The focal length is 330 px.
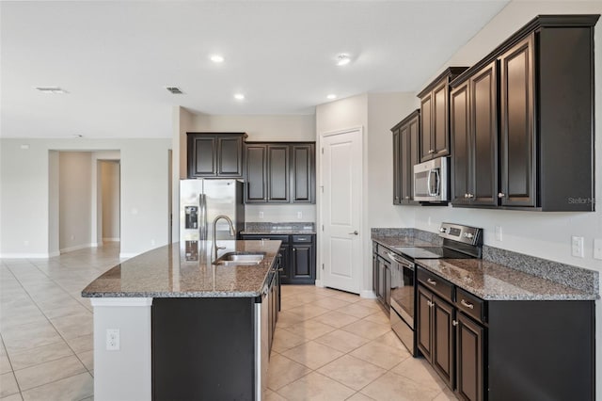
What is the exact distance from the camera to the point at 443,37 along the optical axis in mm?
3109

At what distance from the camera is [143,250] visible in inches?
315

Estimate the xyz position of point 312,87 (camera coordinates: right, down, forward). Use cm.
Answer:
(16, -152, 444)

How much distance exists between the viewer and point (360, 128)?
4.69 m

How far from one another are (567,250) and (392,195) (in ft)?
9.06

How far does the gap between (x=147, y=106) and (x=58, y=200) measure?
483 centimetres

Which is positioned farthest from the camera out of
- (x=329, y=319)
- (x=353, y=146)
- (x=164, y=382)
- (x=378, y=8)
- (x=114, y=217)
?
(x=114, y=217)

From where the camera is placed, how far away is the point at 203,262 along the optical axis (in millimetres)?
2564

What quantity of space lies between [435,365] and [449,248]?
1.25m

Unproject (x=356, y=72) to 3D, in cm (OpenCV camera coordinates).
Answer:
(65, -153, 392)

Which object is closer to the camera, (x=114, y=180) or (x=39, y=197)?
(x=39, y=197)

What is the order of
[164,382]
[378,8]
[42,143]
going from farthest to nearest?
[42,143] > [378,8] > [164,382]

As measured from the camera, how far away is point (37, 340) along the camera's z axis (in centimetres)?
329

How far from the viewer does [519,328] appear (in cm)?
176

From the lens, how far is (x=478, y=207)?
237 centimetres

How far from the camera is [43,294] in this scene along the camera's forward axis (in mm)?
4887

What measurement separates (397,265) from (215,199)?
2.88m

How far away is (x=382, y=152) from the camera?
4652 mm

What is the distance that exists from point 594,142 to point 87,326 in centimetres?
467

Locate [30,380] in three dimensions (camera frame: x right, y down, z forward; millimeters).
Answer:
(-2100, 1399, 2564)

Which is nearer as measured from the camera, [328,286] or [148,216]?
[328,286]

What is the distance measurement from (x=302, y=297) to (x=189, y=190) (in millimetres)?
2293

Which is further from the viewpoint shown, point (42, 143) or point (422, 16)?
point (42, 143)
